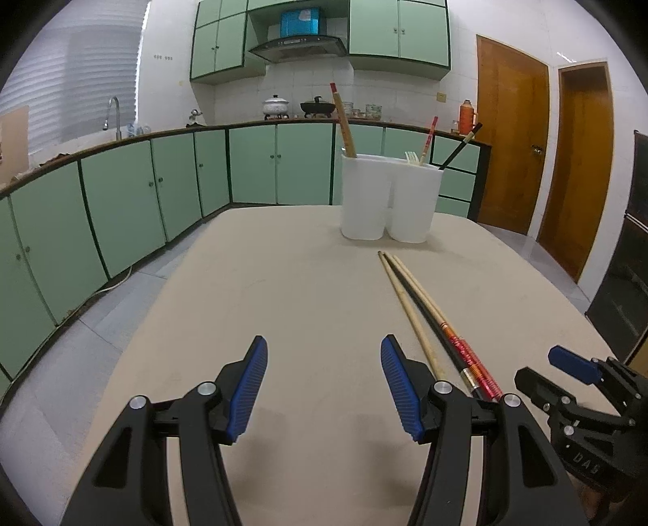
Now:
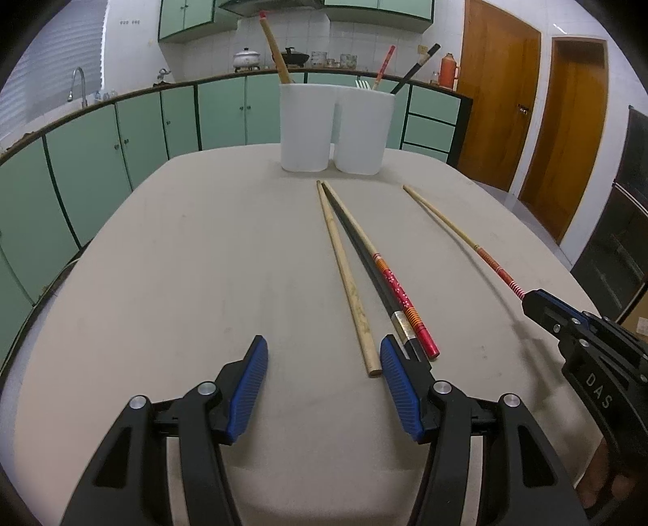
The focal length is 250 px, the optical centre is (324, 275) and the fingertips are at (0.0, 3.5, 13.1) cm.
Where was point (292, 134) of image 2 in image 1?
[354, 205]
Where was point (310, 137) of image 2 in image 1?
[370, 209]
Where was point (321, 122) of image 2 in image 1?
[380, 195]
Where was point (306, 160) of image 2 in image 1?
[365, 229]
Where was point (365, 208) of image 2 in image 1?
[425, 279]
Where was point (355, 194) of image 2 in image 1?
[413, 265]
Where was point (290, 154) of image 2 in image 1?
[351, 224]
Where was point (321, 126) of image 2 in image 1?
[379, 198]
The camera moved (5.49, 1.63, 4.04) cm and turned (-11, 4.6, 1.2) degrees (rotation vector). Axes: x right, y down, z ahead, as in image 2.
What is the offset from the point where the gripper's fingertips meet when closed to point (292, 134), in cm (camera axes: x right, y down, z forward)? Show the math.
Same point in image 1: (354, 205)
Lens distortion: too large to triangulate
Estimated depth: about 28.1 cm
Right of the camera: about -4.1 cm
Down from the camera: about -18.1 cm
Offset = (right, down, depth) - fingertips = (-4.1, -18.1, 28.1) - (0.0, 3.5, 13.1) = (-4.1, -21.6, 15.0) cm
Would closing now pinch that exact spot? no
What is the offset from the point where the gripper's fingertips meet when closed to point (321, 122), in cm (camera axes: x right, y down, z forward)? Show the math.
Same point in image 1: (380, 195)
Lens distortion: too large to triangulate
Estimated depth: about 27.2 cm
Right of the camera: about -0.3 cm
Down from the camera: about -19.4 cm
Offset = (right, down, depth) - fingertips = (-0.3, -19.4, 27.2) - (0.0, 3.5, 13.1) = (-0.3, -22.9, 14.1) cm
Would closing now pinch that exact spot? no
